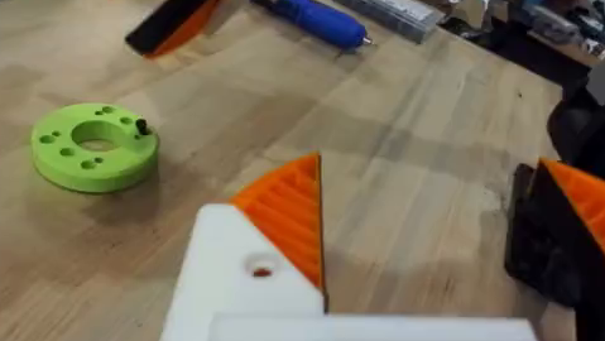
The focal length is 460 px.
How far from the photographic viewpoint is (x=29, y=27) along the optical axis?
0.475m

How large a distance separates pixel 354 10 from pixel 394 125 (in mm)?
350

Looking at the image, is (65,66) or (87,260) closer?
(87,260)

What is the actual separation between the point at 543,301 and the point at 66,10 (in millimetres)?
572

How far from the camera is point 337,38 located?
65.3cm

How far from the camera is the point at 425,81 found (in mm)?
678

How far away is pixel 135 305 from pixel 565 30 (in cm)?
192.2

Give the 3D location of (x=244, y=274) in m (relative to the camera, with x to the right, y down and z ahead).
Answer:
(-0.015, 0.027, 0.121)

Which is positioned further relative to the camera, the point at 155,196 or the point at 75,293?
the point at 155,196

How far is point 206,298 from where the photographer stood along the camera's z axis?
113mm

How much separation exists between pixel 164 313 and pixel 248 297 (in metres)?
0.199

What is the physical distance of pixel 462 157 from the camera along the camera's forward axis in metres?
0.543

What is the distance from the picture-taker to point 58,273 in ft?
0.948

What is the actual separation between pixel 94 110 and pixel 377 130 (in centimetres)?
29.6

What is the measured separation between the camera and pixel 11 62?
42.5cm

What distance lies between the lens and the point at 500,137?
616 mm

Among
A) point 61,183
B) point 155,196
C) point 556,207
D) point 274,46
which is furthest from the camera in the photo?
point 274,46

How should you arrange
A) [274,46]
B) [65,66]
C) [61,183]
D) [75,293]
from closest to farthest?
1. [75,293]
2. [61,183]
3. [65,66]
4. [274,46]

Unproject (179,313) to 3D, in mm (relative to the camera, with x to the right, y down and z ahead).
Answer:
(-28, 33, 109)

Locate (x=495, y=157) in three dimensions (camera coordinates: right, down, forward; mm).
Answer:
(243, -17, 569)

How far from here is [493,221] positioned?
0.464 m

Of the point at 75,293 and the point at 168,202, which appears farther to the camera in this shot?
the point at 168,202

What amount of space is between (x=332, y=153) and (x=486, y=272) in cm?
18.3
